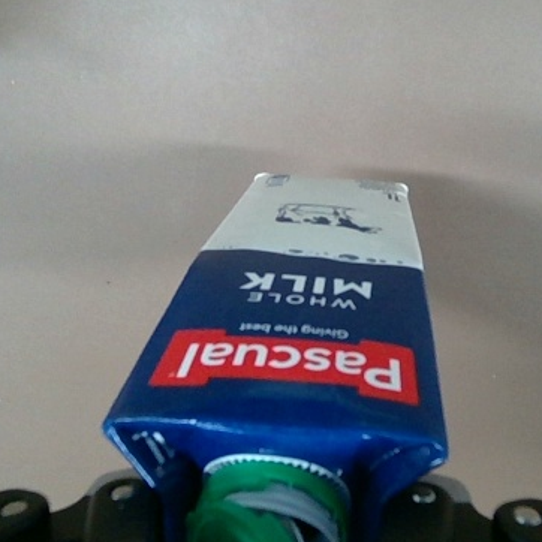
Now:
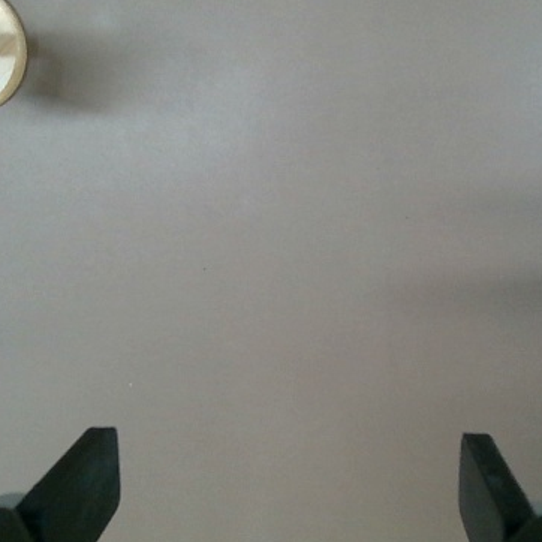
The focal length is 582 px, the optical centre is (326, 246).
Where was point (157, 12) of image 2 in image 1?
out of view
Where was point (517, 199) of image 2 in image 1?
[540, 281]
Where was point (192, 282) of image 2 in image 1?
[90, 293]
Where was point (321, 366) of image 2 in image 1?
hidden
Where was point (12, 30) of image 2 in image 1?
out of view
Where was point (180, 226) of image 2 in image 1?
[83, 220]
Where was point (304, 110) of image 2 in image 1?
[274, 99]
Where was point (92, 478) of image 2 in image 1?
on the gripper
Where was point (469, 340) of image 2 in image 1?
hidden
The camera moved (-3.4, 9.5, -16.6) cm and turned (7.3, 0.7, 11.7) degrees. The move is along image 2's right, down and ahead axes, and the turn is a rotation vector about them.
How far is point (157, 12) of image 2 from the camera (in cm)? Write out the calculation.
In image 1: out of view, so can't triangulate
Estimated depth ~ 57.0 cm
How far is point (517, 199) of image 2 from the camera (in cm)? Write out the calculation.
In image 1: (540, 281)
Lens distortion: small
With the camera's turn undone = (540, 281) rotated by (-7.3, -0.7, -11.7) degrees = (545, 311)
Shift in y = 311 - 199 = 112 px
Pixels from centre = 311 - 246 = 65 px
Depth = (focal length * move down - pixels from centre * move ahead) / shift = (582 * 9.5 - 65 * (-16.6)) / 112 = (5529 - (-1079)) / 112 = 6608 / 112 = 59.0 cm
